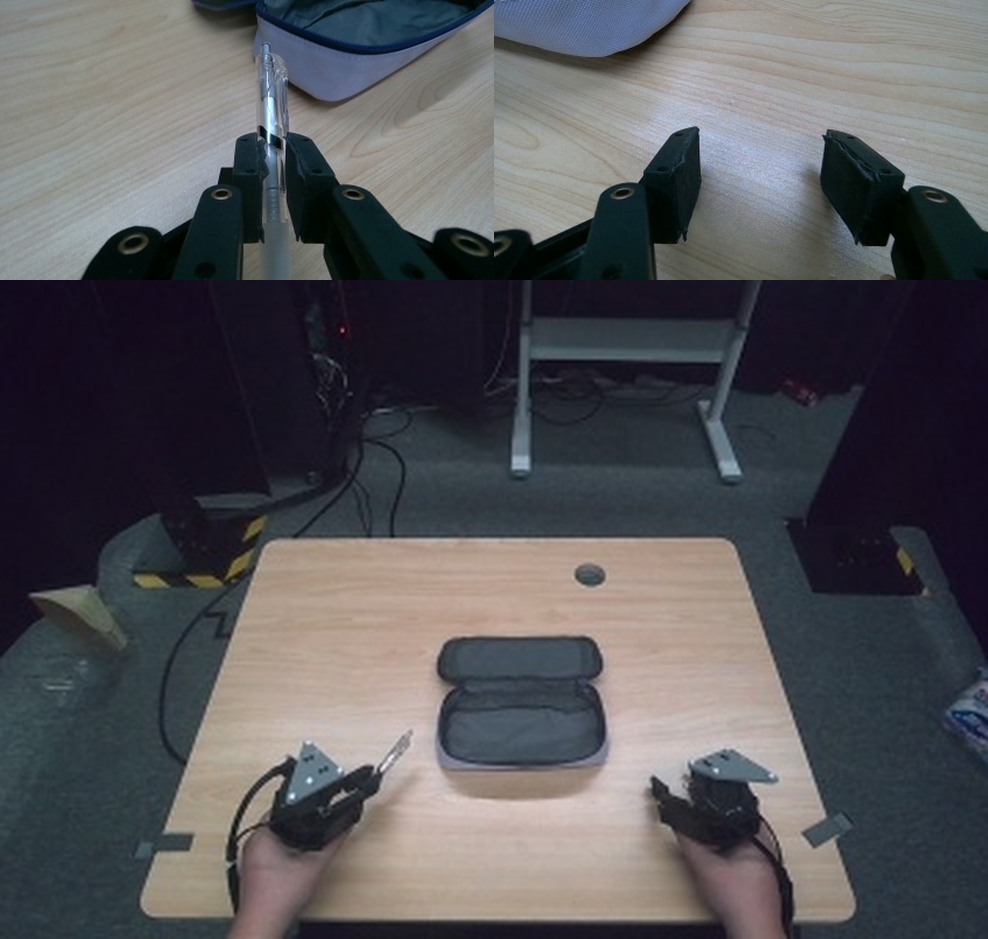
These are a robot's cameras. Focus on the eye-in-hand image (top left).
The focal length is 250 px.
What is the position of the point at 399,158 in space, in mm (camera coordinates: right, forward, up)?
(99, 164, -12)

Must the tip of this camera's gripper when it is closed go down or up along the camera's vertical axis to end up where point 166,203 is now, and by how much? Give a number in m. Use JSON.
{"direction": "down", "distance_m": 0.028}

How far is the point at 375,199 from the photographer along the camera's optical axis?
6.9cm

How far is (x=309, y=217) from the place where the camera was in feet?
0.25

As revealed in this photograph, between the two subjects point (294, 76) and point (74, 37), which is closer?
point (294, 76)

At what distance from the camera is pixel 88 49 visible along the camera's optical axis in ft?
0.72

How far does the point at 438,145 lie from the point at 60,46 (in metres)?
0.31

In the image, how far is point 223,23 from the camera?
0.25 meters

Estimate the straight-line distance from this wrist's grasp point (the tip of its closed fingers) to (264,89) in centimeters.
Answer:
3.3

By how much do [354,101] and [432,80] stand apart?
7.9 centimetres

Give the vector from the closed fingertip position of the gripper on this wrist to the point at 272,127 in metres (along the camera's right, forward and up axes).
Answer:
(0.001, -0.003, 0.013)

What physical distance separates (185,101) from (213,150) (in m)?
0.05

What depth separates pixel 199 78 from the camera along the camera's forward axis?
202 mm

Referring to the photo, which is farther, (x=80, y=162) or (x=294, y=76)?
(x=294, y=76)

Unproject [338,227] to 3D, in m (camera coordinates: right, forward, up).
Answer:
(0.024, 0.066, -0.023)

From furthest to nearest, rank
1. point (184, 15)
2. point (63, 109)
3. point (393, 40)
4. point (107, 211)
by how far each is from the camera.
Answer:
point (184, 15) > point (393, 40) > point (63, 109) > point (107, 211)

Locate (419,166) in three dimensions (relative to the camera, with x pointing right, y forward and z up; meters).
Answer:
(0.111, 0.161, -0.017)

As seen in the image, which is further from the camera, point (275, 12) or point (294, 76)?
point (275, 12)

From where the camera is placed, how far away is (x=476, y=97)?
20.0cm

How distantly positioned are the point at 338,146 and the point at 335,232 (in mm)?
106

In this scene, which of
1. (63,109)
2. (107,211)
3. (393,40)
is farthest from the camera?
(393,40)

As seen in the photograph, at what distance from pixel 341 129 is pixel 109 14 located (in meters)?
0.25

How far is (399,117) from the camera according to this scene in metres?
0.18

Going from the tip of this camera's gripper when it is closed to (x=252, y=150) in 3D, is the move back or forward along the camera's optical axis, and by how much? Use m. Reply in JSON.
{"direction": "back", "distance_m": 0.020}

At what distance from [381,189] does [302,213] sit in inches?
3.81

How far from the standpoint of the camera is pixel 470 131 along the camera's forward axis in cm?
17.9

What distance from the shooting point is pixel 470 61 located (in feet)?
0.75
